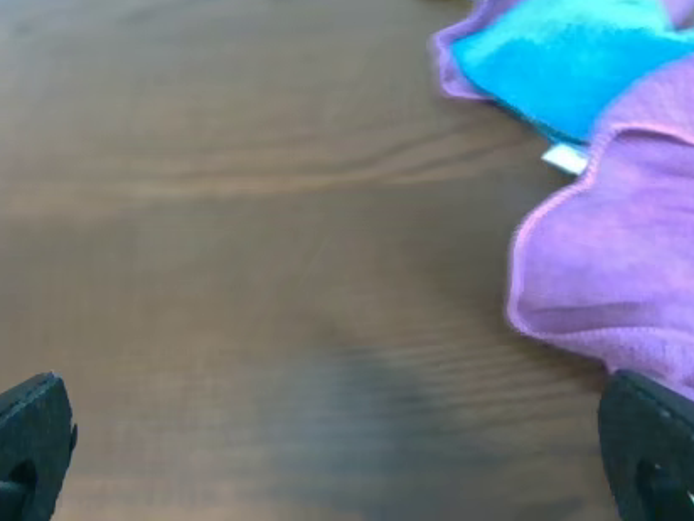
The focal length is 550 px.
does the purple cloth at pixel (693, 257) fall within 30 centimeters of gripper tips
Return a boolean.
True
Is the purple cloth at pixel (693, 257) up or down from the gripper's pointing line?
Down
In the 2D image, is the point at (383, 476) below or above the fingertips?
Below
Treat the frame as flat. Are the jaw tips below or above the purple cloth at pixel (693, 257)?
Below
